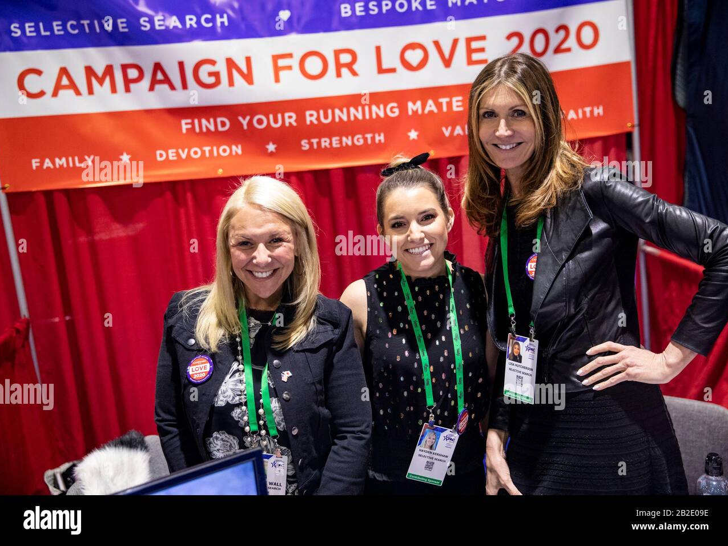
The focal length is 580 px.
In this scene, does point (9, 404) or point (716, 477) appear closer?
point (716, 477)

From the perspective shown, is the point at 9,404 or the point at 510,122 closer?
the point at 510,122

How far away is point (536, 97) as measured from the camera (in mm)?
1759

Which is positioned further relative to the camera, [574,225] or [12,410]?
[12,410]

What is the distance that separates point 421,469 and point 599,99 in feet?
6.94

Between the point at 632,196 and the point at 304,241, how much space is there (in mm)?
963

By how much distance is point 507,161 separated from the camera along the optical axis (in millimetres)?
1828

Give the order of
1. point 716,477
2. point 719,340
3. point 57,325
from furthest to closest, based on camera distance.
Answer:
point 57,325 > point 719,340 > point 716,477

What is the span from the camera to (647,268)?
10.7ft

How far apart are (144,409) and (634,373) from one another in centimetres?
269

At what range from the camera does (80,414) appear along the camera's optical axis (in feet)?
11.0

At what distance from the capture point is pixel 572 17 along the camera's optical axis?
9.32 ft

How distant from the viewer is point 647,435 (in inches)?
68.9

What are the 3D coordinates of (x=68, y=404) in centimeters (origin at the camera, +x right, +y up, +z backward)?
(-170, -75, -332)

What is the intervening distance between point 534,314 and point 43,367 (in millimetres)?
2818

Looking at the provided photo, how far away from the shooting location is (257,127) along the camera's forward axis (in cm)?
301

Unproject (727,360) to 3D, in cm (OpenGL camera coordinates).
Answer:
(165, -40, -263)

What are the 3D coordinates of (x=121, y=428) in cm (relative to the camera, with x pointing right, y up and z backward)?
(-143, -92, -341)

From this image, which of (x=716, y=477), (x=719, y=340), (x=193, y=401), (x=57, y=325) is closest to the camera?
(x=193, y=401)

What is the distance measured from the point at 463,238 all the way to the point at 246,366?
5.93 feet

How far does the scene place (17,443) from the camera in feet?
9.59

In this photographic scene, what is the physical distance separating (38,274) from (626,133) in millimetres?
3305

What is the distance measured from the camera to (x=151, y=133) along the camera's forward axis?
3010 mm
